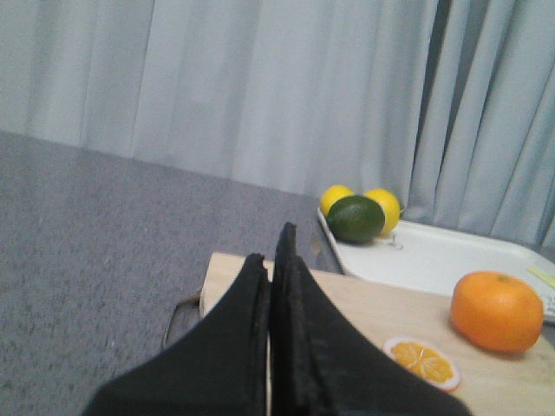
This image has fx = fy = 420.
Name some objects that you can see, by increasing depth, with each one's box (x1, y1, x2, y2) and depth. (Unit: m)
1. wooden cutting board: [200, 252, 555, 416], 0.312 m
2. orange fruit: [383, 336, 460, 391], 0.317 m
3. orange fruit: [450, 271, 544, 353], 0.344 m
4. green avocado: [326, 195, 385, 244], 0.555 m
5. white tray: [317, 209, 555, 324], 0.593 m
6. yellow lemon: [364, 188, 401, 235], 0.622 m
7. yellow lemon: [320, 185, 354, 217], 0.637 m

